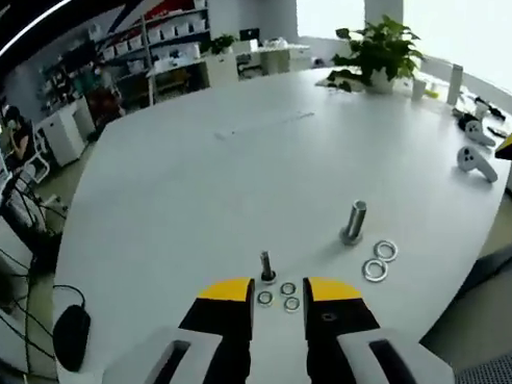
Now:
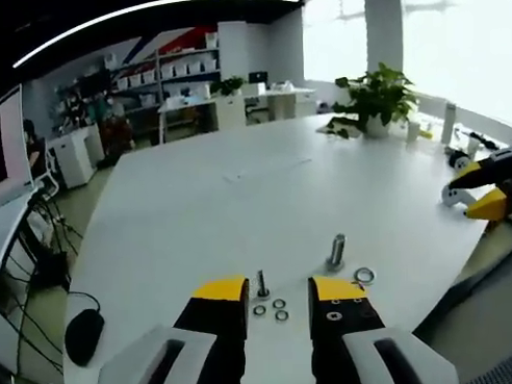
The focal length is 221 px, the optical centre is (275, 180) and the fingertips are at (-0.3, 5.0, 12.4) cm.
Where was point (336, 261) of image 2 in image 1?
[354, 234]
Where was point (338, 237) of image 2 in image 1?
[358, 205]
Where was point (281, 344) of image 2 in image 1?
[290, 337]
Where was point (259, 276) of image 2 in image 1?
[264, 258]
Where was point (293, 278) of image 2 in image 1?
[303, 257]
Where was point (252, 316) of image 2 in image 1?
[257, 308]
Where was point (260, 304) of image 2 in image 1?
[265, 290]
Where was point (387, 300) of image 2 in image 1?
[412, 280]
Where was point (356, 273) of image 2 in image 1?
[375, 246]
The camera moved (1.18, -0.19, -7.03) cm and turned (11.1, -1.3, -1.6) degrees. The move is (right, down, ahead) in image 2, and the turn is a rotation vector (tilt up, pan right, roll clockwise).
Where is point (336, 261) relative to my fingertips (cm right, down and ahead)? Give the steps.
In image 1: (354, 234)
Lens distortion: small
Without the rotation = (354, 234) rotated by (-11.1, 1.3, 1.6) degrees = (363, 286)
Parallax in x = 363 - 336 = 27 px
Pixels from centre = 363 - 275 = 88 px
Depth = (focal length · move right - pixels from centre · move ahead) / parallax = (221 · 1.18 - 88 · (-7.03)) / 27 = (260.78 - (-618.64)) / 27 = 879.42 / 27 = 32.6 cm
Right of the camera ≈ 9.8 cm
Down from the camera ≈ 12.9 cm
Offset = (right, down, depth) - fingertips = (9.8, 12.9, 32.6) - (-0.3, 5.0, 12.4) = (10.1, 7.9, 20.2) cm
Between the fingers? no
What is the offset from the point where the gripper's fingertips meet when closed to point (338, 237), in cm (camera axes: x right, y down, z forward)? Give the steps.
In image 1: (358, 205)
Lens distortion: small
Without the rotation = (358, 205) rotated by (-11.1, 1.3, 1.6) degrees = (366, 253)
Parallax in x = 366 - 338 = 28 px
Pixels from centre = 366 - 275 = 91 px
Depth = (focal length · move right - pixels from centre · move ahead) / parallax = (221 · 1.18 - 91 · (-7.03)) / 28 = (260.78 - (-639.73)) / 28 = 900.51 / 28 = 32.2 cm
Right of the camera ≈ 9.7 cm
Down from the camera ≈ 8.7 cm
Offset = (right, down, depth) - fingertips = (9.7, 8.7, 32.2) - (-0.3, 5.0, 12.4) = (10.0, 3.7, 19.8) cm
Between the fingers? no
